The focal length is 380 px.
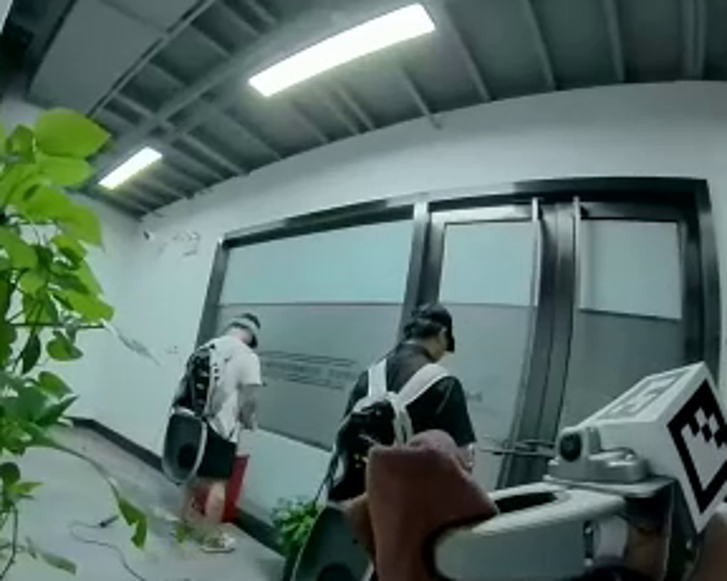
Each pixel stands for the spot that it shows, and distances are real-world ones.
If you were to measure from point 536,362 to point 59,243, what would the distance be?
231.2cm

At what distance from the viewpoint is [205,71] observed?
2.83m

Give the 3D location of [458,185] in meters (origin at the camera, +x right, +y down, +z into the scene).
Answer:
(0.644, -0.698, 2.813)

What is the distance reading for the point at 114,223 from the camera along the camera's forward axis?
4587mm

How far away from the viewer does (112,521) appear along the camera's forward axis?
1.81m

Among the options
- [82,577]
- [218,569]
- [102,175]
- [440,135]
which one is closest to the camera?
[82,577]

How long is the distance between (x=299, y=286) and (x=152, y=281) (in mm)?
2355

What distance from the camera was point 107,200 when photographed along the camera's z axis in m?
4.53

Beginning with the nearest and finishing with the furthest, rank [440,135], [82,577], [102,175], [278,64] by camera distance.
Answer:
[82,577]
[278,64]
[440,135]
[102,175]

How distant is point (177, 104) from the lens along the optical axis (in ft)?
9.62

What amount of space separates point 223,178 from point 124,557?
12.756 feet

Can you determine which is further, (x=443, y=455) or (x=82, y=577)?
(x=82, y=577)

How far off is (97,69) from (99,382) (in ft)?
12.09

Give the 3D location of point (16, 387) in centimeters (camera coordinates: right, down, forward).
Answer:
(-46.1, 11.0, 36.1)

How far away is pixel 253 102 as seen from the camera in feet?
10.33

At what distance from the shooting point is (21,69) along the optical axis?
2.25 metres

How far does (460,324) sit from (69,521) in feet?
9.14

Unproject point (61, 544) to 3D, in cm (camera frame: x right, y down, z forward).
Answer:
(-152.5, 134.1, 128.1)

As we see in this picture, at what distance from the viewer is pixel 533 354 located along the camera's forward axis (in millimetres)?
2275

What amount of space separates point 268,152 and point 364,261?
62.49 inches

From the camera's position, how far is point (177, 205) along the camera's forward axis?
4629 mm

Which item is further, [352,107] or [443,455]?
[352,107]

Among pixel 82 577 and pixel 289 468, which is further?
pixel 289 468
